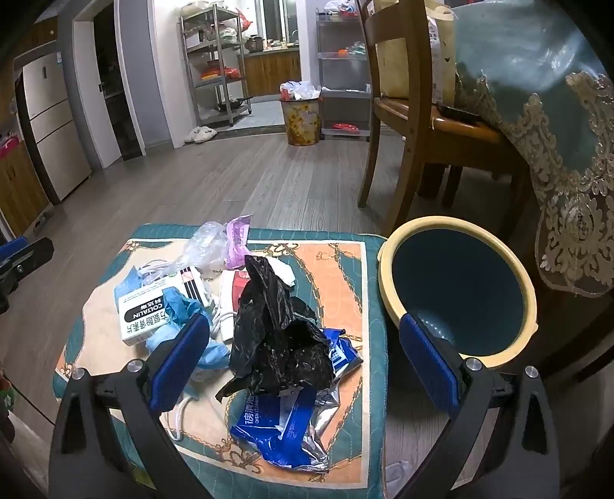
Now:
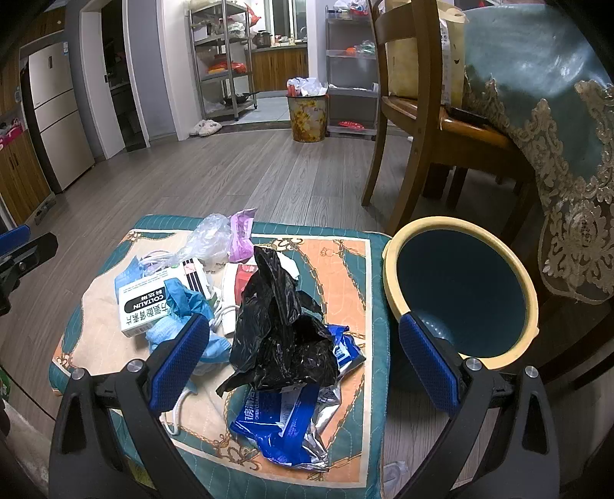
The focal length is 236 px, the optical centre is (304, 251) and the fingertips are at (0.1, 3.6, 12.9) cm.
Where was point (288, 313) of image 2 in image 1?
[280, 319]
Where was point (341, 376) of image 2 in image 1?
[338, 379]
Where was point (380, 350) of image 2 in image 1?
[378, 352]
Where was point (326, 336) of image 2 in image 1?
[321, 340]
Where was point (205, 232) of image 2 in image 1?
[202, 240]
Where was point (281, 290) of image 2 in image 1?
[272, 297]
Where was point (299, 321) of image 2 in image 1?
[293, 327]
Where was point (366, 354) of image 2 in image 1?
[363, 356]
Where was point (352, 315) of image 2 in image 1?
[349, 318]
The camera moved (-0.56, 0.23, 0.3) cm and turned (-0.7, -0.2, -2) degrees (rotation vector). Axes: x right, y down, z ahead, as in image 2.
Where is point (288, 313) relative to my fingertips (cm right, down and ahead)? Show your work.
In image 1: (280, 319)
Lens distortion: small
With the camera's turn undone = (280, 319) rotated by (0.7, 0.2, 2) degrees = (279, 315)
Disparity in x = 279 − 288 = -9 px, too small to triangulate
Depth ≈ 13.2 cm
Right of the camera = (x − centre x) × depth ÷ focal length = (288 − 304) × 13.2 ÷ 236 = -0.9 cm
Down from the camera = (y − centre y) × depth ÷ focal length = (313 − 251) × 13.2 ÷ 236 = 3.5 cm
Offset = (right, down, depth) − fingertips = (-0.9, 3.5, 13.2) − (0.1, 3.6, 12.9) = (-1.0, -0.1, 0.3) cm
Between the fingers? yes
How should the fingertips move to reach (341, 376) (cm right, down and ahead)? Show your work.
In image 1: (338, 379)
Lens distortion: too large to triangulate
Depth ≈ 18.9 cm
Right of the camera ≈ 3.3 cm
Down from the camera ≈ 11.3 cm
Offset = (right, down, depth) − fingertips = (3.3, 11.3, 18.9) − (0.1, 3.6, 12.9) = (3.2, 7.7, 6.0) cm
Between the fingers? no
